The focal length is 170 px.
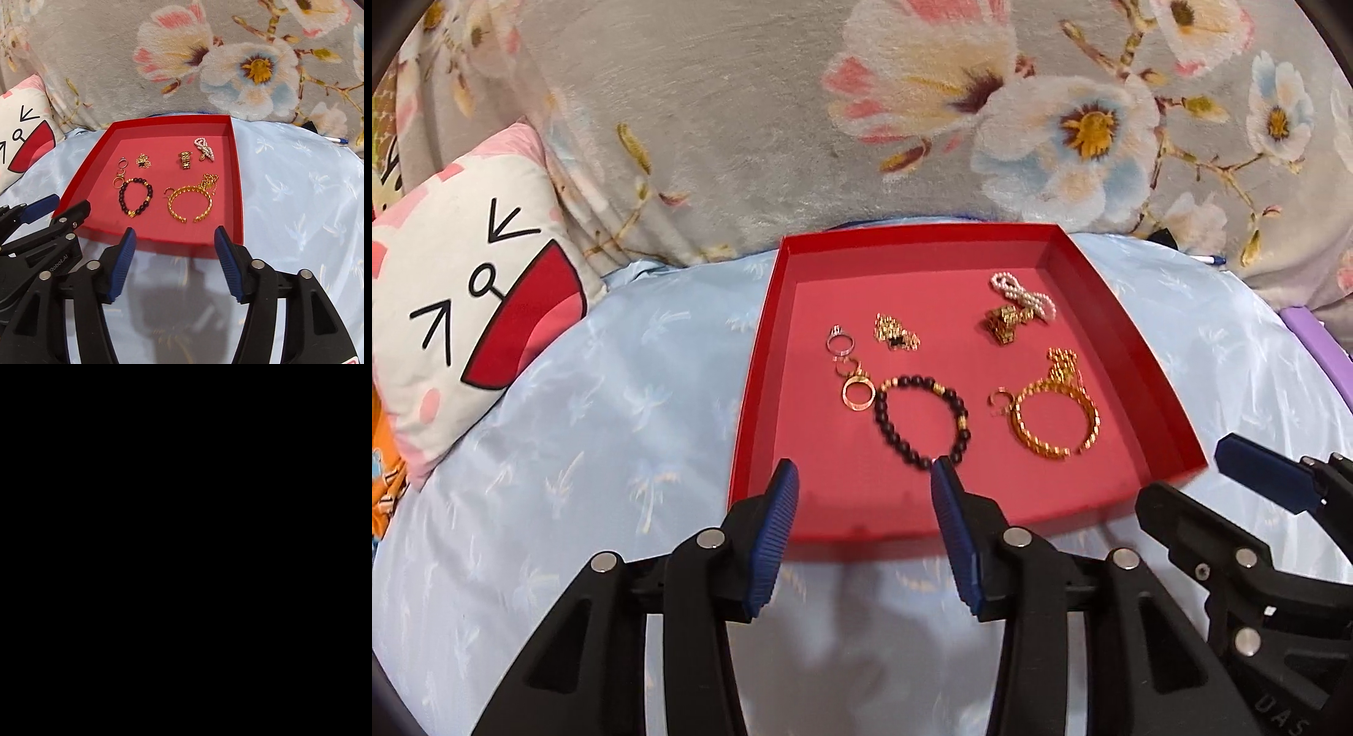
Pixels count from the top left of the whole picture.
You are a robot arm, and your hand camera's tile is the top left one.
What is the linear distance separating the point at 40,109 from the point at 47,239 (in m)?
0.540

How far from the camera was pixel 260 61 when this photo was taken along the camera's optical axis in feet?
0.838

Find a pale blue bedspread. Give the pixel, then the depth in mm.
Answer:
[315,201], 210 mm

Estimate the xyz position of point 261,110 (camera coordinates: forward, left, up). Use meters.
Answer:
(0.352, -0.187, 0.168)

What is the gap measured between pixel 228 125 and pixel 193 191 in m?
0.149

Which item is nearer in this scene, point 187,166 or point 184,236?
point 184,236

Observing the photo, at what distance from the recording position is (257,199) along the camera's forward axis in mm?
232

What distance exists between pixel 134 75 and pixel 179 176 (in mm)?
274

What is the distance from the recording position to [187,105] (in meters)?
0.392

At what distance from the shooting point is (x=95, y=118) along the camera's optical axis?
461 millimetres

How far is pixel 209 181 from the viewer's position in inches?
10.17

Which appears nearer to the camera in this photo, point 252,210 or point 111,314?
point 111,314

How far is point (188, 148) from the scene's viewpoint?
1.050 feet

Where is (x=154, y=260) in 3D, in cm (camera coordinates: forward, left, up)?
(18.9, 3.2, -9.2)

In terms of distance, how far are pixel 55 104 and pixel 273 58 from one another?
0.662 m

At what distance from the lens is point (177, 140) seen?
0.338 metres

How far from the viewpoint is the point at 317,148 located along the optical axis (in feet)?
0.882

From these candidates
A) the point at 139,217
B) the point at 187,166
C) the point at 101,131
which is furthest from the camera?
the point at 101,131
